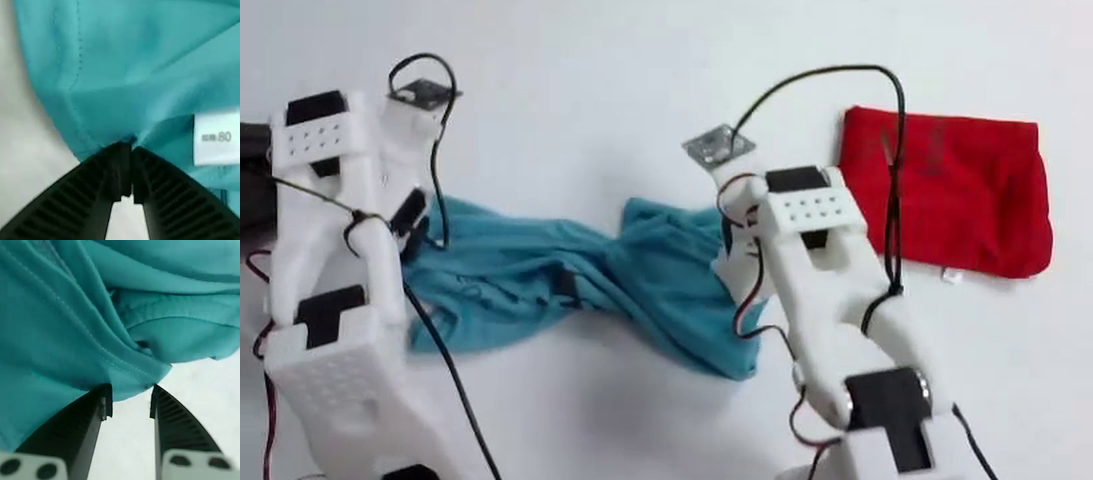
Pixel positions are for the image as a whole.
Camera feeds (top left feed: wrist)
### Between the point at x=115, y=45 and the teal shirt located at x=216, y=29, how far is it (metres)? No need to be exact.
roughly 0.04 meters

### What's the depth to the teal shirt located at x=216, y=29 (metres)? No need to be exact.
roughly 0.13 meters

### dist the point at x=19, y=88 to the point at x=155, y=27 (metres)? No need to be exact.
roughly 0.06 meters

